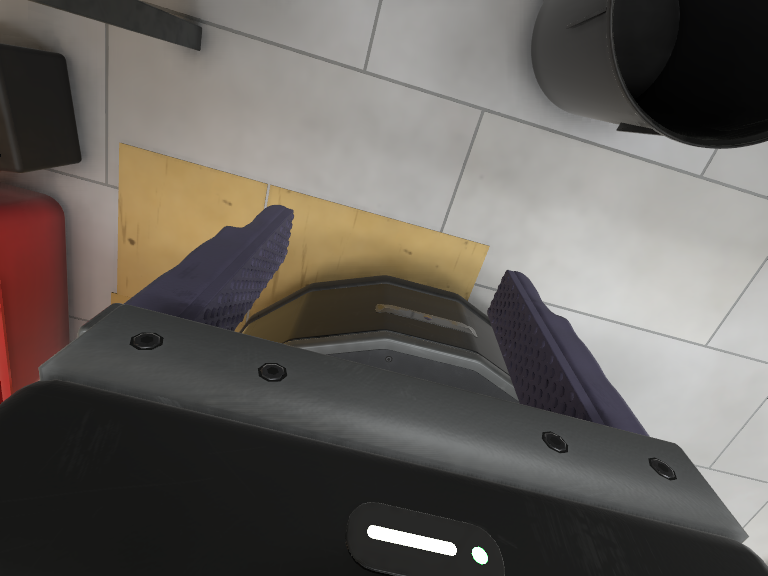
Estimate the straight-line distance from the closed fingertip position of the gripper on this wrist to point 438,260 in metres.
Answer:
0.51

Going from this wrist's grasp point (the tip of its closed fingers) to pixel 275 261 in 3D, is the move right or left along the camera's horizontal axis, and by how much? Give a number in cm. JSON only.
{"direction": "left", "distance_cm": 4.9}

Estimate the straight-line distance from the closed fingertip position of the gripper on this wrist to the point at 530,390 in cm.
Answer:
8.1

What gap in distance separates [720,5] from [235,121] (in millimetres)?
636

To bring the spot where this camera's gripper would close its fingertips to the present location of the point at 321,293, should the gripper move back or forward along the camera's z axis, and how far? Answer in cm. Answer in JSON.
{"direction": "forward", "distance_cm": 41.9}

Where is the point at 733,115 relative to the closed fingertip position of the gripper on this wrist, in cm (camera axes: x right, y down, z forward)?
(34.8, -16.3, 22.7)

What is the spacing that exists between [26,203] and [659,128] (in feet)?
2.63

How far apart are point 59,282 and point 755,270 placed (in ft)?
3.86

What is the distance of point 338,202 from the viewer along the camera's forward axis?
2.145 feet

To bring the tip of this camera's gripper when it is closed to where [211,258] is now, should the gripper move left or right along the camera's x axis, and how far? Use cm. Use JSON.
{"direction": "left", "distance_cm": 5.5}

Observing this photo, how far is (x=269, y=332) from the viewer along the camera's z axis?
55.2cm

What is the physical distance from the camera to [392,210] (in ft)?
2.16

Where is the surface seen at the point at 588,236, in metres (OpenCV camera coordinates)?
(0.335, -0.084, 0.669)

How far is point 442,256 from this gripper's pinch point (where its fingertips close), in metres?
0.51

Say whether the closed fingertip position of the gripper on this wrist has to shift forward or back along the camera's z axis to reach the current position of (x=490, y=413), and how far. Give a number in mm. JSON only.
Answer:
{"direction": "back", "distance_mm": 111}

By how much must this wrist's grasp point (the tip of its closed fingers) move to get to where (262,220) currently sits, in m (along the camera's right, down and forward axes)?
(-0.051, -0.014, -0.031)

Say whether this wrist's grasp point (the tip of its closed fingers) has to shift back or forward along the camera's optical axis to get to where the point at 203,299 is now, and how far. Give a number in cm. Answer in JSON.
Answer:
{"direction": "back", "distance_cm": 8.5}

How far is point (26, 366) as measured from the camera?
2.153ft

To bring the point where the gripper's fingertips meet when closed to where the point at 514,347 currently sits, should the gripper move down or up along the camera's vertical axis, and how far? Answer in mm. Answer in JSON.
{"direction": "down", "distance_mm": 33}

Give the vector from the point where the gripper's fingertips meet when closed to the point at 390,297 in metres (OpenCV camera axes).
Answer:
(0.004, 0.024, 0.383)
